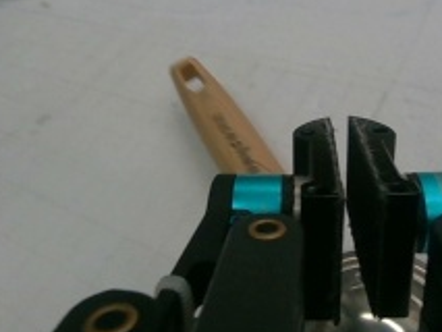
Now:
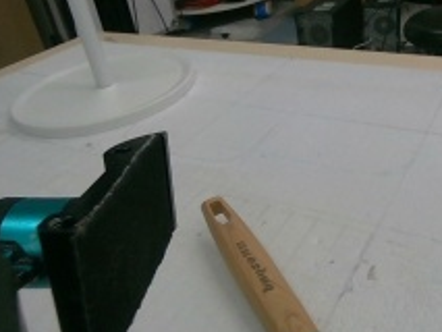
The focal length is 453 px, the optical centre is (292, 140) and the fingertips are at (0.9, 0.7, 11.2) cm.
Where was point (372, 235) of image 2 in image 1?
[385, 94]
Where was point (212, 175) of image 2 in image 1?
[188, 30]
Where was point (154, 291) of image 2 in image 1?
[124, 177]
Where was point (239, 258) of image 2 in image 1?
[216, 134]
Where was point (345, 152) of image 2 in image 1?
out of view
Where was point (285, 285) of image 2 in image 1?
[274, 165]
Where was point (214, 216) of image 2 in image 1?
[186, 83]
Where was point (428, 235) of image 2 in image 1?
out of view
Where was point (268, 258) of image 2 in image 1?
[253, 131]
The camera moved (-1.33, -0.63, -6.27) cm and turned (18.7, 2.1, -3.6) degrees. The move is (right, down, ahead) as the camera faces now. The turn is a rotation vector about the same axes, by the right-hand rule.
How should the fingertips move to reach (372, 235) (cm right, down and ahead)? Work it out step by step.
Same point in image 1: (385, 94)
Lens distortion: small
With the camera's turn undone = (385, 94) rotated by (-18.7, -2.1, 3.6) degrees = (368, 249)
Parallax in y = 249 - 235 = 14 px
Pixels from centre = 249 - 140 = 109 px
Depth = (focal length * move down - pixels from centre * move ahead) / parallax = (453 * (-0.63) - 109 * (-6.27)) / 14 = (-285.39 - (-683.43)) / 14 = 398.04 / 14 = 28.4 cm
Right of the camera = (x - centre x) * depth / focal length = (372 - 292) * 28.4 / 453 = 5.0 cm
Down from the camera = (y - centre y) * depth / focal length = (235 - 140) * 28.4 / 453 = 6.0 cm
Offset = (right, down, depth) - fingertips = (5.0, 6.0, 28.4) - (0.9, 0.7, 11.2) = (4.1, 5.3, 17.2) cm
Would the fingertips close on that exact spot? no
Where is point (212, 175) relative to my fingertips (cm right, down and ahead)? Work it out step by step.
Same point in image 1: (188, 30)
Lens distortion: small
With the camera's turn undone = (188, 30) rotated by (-18.7, -2.1, 3.6) degrees = (176, 173)
Parallax in x = 176 - 212 = -36 px
Pixels from centre = 176 - 292 = -116 px
Depth = (focal length * move right - pixels from centre * move ahead) / parallax = (453 * (-1.33) - (-116) * (-6.27)) / (-36) = (-602.49 - 727.32) / (-36) = -1329.81 / (-36) = 36.9 cm
Right of the camera = (x - centre x) * depth / focal length = (212 - 292) * 36.9 / 453 = -6.5 cm
Down from the camera = (y - centre y) * depth / focal length = (175 - 140) * 36.9 / 453 = 2.9 cm
Offset = (right, down, depth) - fingertips = (-6.5, 2.9, 36.9) - (0.9, 0.7, 11.2) = (-7.4, 2.2, 25.7) cm
Would the fingertips close on that exact spot? no
